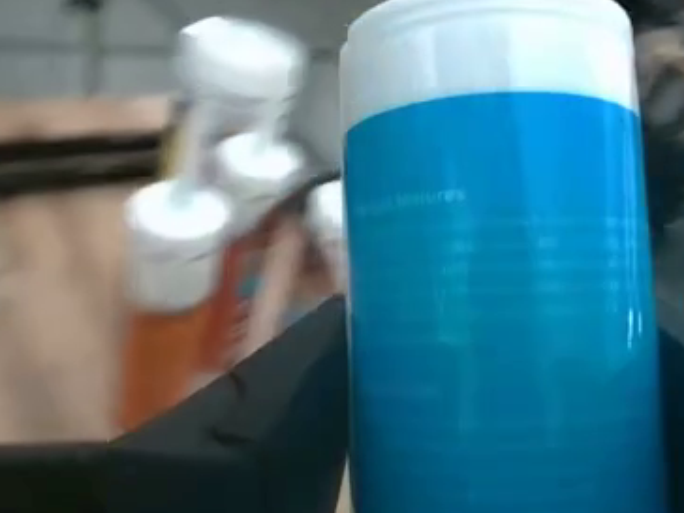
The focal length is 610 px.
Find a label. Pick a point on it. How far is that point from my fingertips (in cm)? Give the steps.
Where the fingertips would meet: at (492, 321), depth ≈ 10.9 cm
Label: at (506, 450), depth ≈ 7.6 cm
Ahead = object depth - fingertip depth = 7.6 - 10.9 = -3.3 cm
Right of the fingertips ≈ -0.1 cm
Down from the fingertips ≈ 1.1 cm
Distance = √(ahead² + right² + down²) = √((-3.3)² + (-0.1)² + 1.1²) = 3.5 cm
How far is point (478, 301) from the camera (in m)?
0.079
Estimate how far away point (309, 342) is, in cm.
8.3
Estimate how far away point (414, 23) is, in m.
0.087
